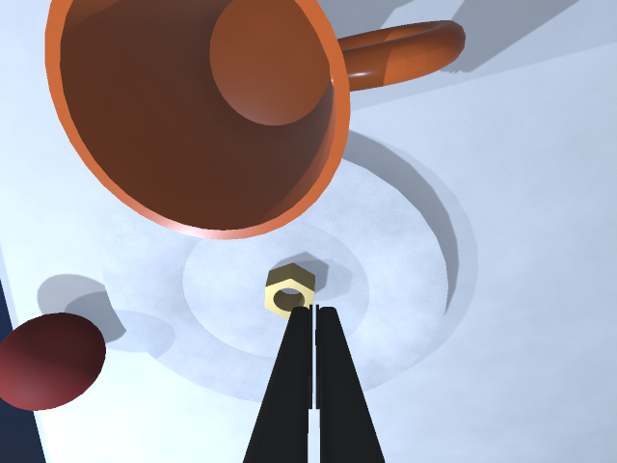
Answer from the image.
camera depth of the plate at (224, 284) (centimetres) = 24.0
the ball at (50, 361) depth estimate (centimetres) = 22.1
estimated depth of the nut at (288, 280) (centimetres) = 21.3
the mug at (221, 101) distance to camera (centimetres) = 16.7
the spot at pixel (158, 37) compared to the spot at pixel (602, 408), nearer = spot at pixel (158, 37)
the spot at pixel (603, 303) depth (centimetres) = 23.8
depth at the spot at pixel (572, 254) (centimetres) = 21.7
